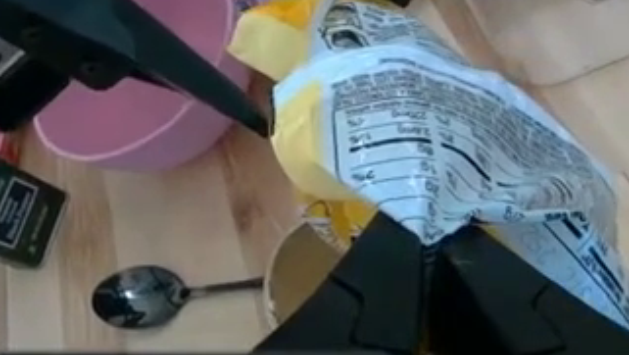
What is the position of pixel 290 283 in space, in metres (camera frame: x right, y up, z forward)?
(-0.008, -0.040, 0.251)

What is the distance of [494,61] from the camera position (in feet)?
1.22

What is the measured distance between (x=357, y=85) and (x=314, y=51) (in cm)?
1.7

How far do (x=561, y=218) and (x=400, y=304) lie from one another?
54 millimetres

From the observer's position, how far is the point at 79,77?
0.644 ft

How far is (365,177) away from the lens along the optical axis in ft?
0.32

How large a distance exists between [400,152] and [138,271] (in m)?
0.34

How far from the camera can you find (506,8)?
0.28 m

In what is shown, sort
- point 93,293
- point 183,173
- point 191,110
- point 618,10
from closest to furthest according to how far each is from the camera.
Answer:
point 618,10 < point 191,110 < point 93,293 < point 183,173

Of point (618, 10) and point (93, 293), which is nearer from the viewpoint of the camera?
point (618, 10)

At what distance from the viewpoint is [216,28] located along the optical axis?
1.412 feet

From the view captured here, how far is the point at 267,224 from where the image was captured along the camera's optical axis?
1.303ft

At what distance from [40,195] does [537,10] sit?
354 millimetres

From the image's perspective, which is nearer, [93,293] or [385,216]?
[385,216]

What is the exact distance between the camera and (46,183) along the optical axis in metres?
0.46

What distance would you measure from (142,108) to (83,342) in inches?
6.22

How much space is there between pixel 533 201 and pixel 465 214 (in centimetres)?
1.7

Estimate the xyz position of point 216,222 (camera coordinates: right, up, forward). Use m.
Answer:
(-0.061, -0.028, 0.414)

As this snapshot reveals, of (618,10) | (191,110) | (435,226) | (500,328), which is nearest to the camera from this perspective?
(500,328)

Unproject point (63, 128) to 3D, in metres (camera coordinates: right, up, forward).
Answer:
(-0.162, 0.033, 0.425)

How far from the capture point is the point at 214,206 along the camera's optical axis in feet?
1.38

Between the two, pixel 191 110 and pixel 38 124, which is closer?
pixel 191 110

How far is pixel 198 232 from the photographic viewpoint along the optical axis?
16.43 inches
